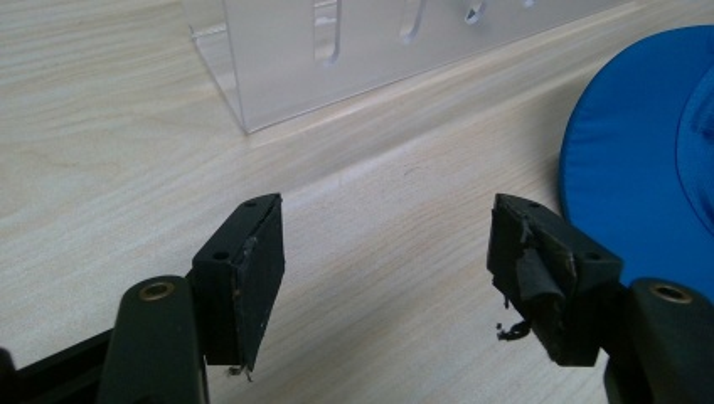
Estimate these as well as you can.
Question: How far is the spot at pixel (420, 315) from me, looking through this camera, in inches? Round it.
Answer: ~5 inches.

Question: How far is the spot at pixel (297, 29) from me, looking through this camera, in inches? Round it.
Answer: ~5 inches.

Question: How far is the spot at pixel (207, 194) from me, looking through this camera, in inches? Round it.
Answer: ~6 inches.

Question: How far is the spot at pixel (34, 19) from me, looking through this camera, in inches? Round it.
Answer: ~7 inches.

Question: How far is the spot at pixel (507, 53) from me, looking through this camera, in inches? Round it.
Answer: ~8 inches.

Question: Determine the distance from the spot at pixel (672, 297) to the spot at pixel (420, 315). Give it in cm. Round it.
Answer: ~8 centimetres.

